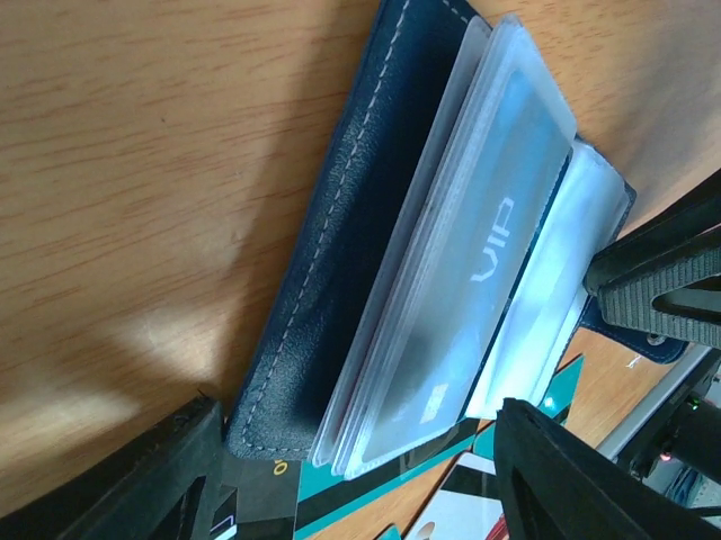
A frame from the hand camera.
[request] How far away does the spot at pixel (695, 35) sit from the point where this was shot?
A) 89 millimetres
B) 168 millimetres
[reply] B
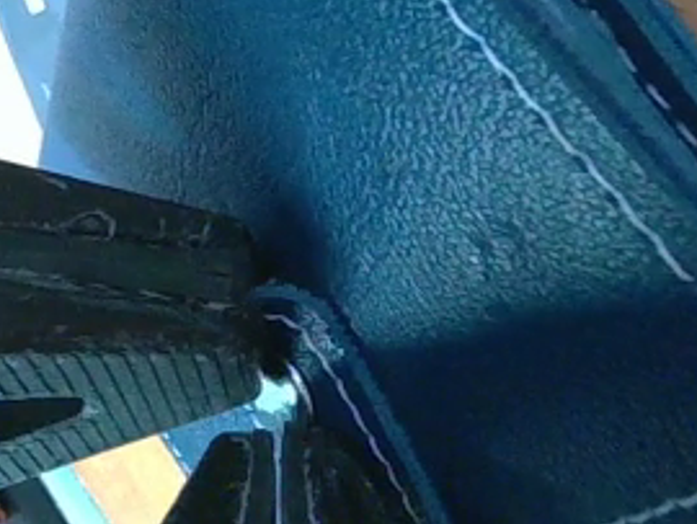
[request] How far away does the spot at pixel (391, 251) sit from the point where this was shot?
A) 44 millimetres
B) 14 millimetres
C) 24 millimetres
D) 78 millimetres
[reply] D
